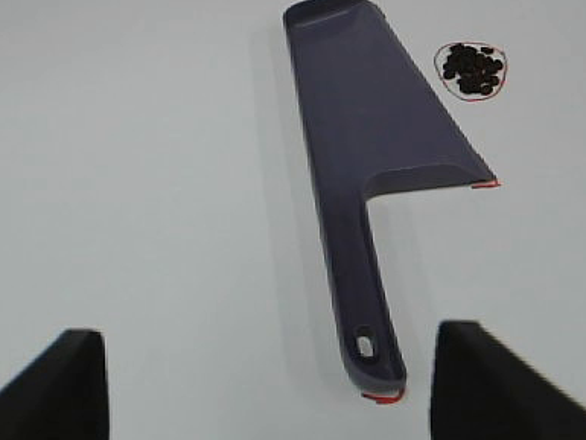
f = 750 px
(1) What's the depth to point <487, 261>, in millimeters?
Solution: 440 millimeters.
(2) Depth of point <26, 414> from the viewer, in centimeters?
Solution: 8.9 centimeters.
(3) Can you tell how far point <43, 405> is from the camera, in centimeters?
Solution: 9.1 centimeters.
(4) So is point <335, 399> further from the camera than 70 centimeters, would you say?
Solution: No.
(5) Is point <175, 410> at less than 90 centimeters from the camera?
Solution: Yes.
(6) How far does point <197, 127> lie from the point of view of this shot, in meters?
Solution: 0.516 meters.
